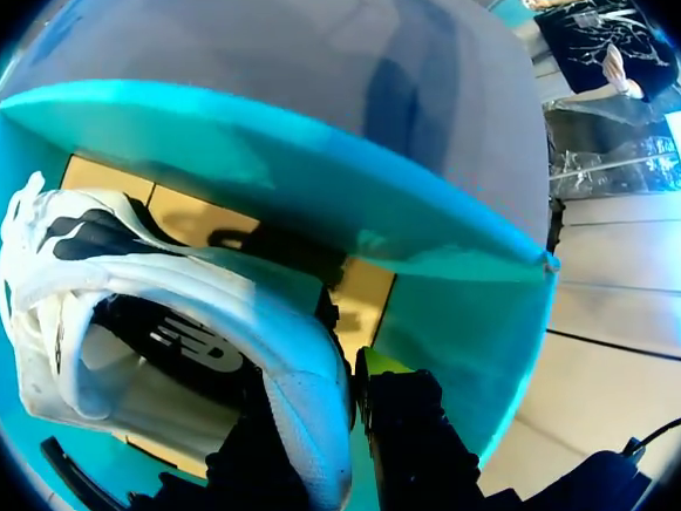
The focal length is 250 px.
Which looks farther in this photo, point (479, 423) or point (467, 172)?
point (467, 172)

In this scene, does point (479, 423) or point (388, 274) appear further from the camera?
point (388, 274)

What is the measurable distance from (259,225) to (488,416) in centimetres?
18.1

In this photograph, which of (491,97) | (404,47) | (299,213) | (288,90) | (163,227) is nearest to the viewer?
(299,213)

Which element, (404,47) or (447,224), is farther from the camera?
(404,47)

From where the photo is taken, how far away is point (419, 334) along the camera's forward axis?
0.464ft

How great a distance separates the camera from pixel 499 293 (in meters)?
0.09

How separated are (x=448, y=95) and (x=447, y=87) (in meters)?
0.01

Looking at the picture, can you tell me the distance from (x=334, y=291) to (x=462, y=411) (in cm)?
12.7

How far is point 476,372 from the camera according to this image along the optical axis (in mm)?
88

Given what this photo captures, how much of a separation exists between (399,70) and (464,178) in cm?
14.0

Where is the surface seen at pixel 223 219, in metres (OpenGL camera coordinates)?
(-0.087, 0.026, -0.168)

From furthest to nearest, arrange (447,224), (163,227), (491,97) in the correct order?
(491,97), (163,227), (447,224)

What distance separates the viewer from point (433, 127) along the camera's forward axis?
0.22 meters

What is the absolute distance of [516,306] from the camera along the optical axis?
0.08 metres

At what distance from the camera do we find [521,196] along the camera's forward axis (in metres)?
0.25

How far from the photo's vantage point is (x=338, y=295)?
0.620 ft

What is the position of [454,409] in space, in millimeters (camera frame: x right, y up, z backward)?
(52, -72, -90)

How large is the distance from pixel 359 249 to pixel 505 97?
35.3 cm

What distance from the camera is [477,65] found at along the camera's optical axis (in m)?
0.25

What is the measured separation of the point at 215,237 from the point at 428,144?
0.687ft

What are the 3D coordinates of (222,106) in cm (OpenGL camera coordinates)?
(-2.7, 3.4, -4.5)

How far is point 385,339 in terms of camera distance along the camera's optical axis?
18.0 centimetres
